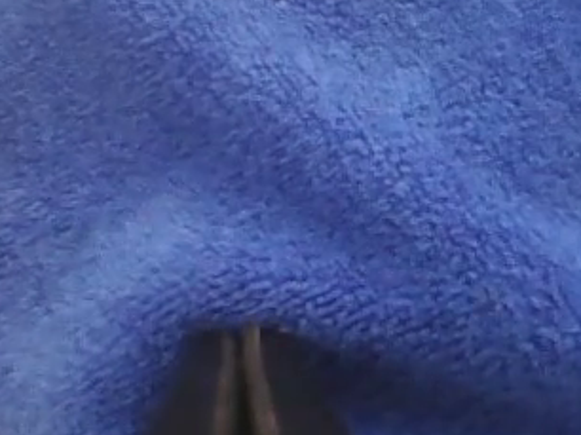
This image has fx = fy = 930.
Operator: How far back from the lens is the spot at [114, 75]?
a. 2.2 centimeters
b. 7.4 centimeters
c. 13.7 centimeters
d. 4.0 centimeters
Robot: c
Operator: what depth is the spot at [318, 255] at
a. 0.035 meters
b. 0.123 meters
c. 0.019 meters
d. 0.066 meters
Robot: b
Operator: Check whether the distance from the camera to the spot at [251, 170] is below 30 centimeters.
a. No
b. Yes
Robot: b
